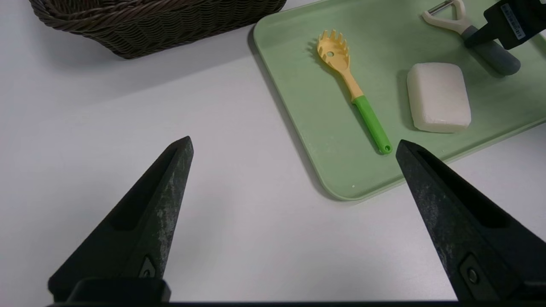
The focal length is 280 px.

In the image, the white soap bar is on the right.
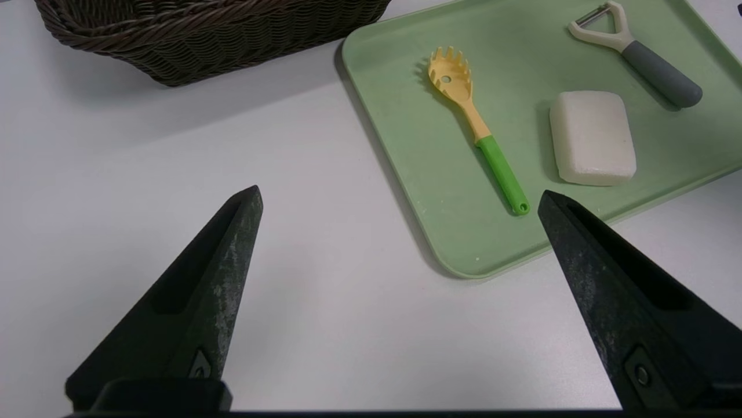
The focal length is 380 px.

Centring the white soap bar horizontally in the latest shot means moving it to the left.
